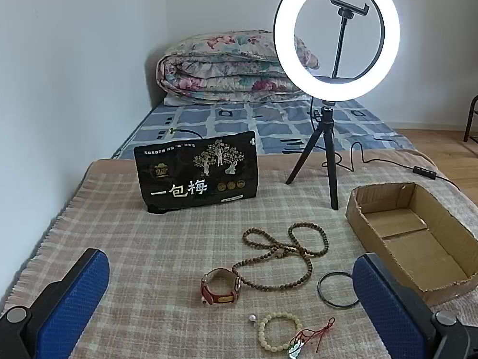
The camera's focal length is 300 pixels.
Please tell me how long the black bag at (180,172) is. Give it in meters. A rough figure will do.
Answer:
0.24 m
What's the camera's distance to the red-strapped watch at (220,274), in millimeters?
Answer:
429 mm
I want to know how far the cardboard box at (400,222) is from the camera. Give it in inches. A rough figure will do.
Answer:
20 in
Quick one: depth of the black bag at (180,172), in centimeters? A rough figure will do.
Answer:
57 cm
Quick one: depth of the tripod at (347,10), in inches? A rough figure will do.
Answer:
17 in
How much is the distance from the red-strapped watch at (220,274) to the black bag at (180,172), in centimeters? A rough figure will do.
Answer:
22 cm
